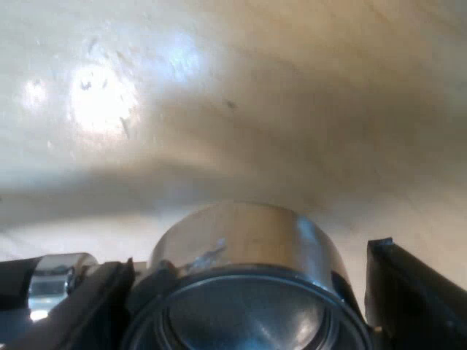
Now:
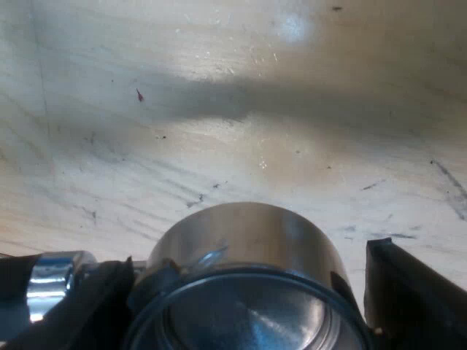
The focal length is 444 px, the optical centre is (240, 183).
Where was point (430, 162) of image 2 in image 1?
hidden
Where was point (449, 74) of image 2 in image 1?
[335, 195]
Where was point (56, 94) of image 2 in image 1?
out of view
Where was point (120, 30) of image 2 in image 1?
out of view
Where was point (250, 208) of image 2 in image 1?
moved
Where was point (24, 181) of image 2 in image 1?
out of view
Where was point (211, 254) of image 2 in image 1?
moved
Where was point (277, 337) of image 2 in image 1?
moved
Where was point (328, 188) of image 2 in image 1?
hidden
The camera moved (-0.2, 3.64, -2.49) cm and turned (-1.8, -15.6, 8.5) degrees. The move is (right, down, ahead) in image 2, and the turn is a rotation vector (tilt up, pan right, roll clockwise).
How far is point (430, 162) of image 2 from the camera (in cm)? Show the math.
In image 1: hidden, so can't triangulate
Estimated depth ≈ 20.9 cm
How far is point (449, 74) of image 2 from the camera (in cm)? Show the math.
In image 1: (335, 195)
Lens distortion: small
Corrected for the turn = (335, 195) rotated by (1.8, 15.6, -8.5) degrees = (472, 156)
Parallax in y = 156 - 74 = 82 px
Pixels from centre = 156 - 183 = -27 px
Depth = (focal length · move down - pixels from centre · move ahead) / parallax = (444 · 3.64 - (-27) · (-2.49)) / 82 = (1616.16 - 67.23) / 82 = 1548.93 / 82 = 18.9 cm
